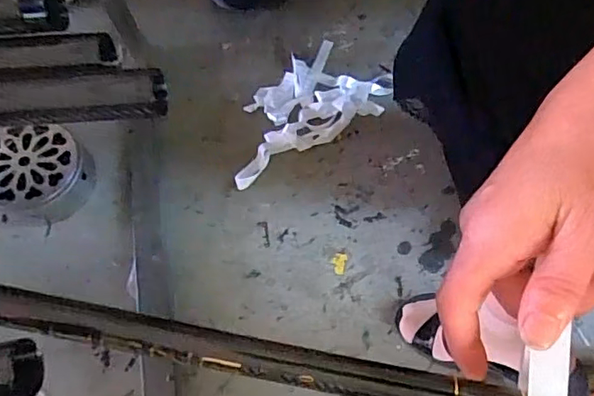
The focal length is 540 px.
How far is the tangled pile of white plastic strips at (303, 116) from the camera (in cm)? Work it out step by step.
Endpoints: (234, 178), (391, 90)
Actual size ~ 27.9 cm
Size in pixels = sqrt((391 - 234)**2 + (178 - 90)**2) = 180 px
Depth = focal length * actual size / size in pixels = 540 * 27.9 / 180 = 83.7 cm
